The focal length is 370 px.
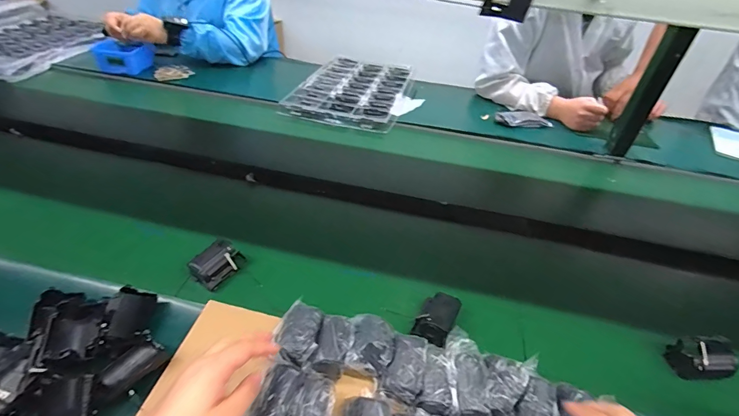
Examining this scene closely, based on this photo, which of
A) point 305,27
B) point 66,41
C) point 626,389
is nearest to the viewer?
point 626,389

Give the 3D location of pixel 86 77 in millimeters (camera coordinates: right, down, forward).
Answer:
(-846, -390, 1112)

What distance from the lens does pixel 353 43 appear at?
2.438m

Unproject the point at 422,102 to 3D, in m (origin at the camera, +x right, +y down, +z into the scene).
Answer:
(0.160, -0.318, 1.126)

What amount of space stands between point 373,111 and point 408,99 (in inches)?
6.53

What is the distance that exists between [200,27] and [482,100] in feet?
3.003

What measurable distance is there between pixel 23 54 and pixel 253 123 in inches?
28.83

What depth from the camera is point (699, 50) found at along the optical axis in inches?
75.12

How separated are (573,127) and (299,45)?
207.2cm

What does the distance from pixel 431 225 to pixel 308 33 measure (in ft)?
7.234

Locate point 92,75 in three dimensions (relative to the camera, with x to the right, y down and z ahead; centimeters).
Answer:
(-81.2, -38.8, 109.1)

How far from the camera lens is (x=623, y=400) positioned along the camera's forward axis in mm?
506

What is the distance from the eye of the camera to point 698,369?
49.4 cm

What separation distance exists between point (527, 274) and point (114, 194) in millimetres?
978

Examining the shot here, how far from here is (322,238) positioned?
79.3cm

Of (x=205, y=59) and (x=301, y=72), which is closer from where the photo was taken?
(x=205, y=59)

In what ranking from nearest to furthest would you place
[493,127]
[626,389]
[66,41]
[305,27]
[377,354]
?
[377,354]
[626,389]
[493,127]
[66,41]
[305,27]

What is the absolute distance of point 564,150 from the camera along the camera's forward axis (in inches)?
38.16

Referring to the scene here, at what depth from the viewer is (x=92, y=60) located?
47.04 inches

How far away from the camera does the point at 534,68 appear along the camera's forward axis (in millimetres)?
1172

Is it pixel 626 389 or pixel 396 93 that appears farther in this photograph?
pixel 396 93

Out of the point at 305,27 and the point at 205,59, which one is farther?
the point at 305,27

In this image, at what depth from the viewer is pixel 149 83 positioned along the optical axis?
3.415ft
